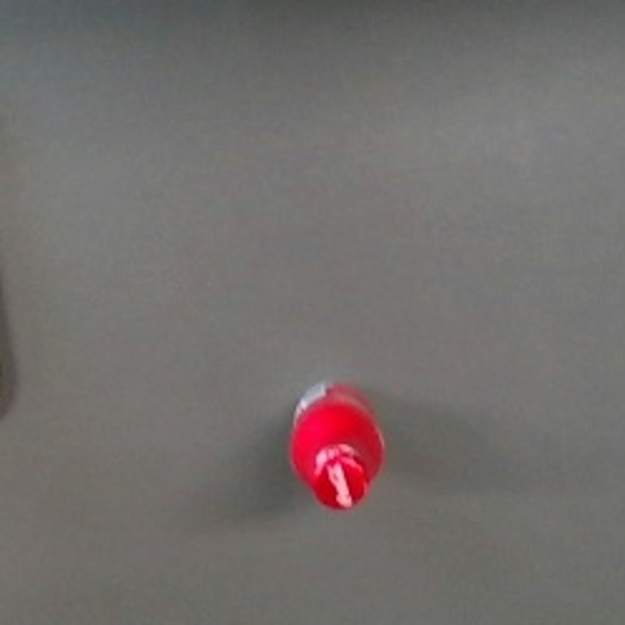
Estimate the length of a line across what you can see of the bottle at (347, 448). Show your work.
Real size ≈ 5.4 cm
Edges: (289, 448), (382, 448)
Apparent size = 382 - 289 = 93 px
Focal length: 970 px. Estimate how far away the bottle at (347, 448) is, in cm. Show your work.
Distance = focal length × real size / apparent size = 970 × 5.4 / 93 = 56.3 cm
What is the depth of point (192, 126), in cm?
63.5
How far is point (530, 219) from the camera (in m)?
0.640
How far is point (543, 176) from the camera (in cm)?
63.8
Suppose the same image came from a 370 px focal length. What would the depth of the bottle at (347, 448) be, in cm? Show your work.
Distance = focal length × real size / apparent size = 370 × 5.4 / 93 = 21.5 cm
